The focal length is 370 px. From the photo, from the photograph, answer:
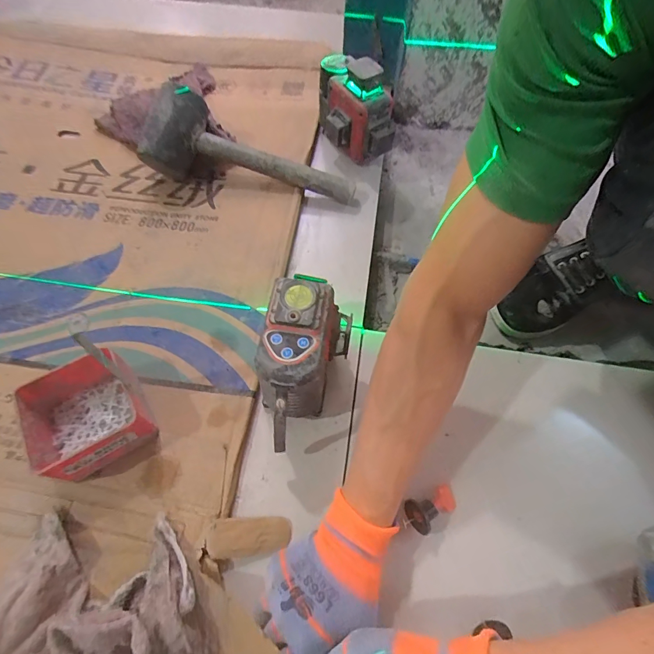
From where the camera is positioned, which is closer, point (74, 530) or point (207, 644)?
point (207, 644)

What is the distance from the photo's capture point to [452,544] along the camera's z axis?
1.177 feet

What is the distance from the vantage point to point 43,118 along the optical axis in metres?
0.599

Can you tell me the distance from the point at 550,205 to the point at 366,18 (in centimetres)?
53.2

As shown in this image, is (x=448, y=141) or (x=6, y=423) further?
(x=448, y=141)

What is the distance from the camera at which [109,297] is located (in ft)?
1.558

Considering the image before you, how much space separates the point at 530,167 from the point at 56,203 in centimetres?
61.9

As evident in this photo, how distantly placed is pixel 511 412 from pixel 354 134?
43.4 cm

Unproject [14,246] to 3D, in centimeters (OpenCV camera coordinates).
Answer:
(-42.1, -10.8, 49.3)

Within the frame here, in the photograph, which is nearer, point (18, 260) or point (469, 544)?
point (469, 544)

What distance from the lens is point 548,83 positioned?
0.643 ft

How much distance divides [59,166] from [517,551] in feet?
2.620

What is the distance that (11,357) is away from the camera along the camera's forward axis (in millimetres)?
436

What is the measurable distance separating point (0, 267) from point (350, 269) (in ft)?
1.529

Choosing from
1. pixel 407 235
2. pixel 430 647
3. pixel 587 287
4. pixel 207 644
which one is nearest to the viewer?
pixel 430 647

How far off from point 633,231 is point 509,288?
81 mm

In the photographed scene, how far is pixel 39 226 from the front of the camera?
0.512 meters

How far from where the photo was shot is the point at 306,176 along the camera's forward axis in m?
0.529

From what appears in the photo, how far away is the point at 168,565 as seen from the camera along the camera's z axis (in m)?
0.324

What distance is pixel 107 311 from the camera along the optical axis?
1.529 ft

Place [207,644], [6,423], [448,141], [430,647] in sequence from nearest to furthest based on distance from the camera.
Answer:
[430,647], [207,644], [6,423], [448,141]

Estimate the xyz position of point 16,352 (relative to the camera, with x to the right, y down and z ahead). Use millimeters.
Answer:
(-372, 30, 438)

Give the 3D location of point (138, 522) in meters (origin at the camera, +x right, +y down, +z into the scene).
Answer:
(-0.184, 0.190, 0.356)
